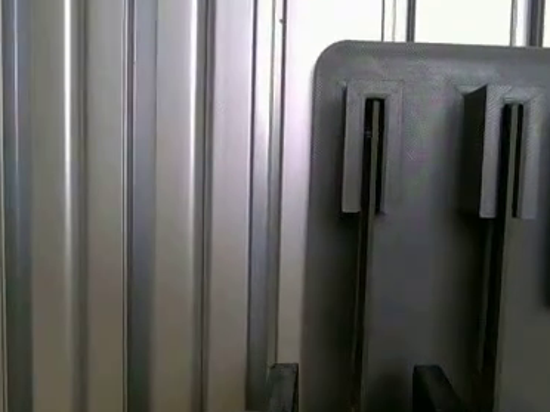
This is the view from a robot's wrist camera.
camera range to the grey holder @ (422, 282):
17 cm.
camera range to the slatted worktop @ (61, 223):
19 cm.
camera range to the ram @ (360, 296):
17 cm.
camera range to the point at (392, 166):
16 cm.
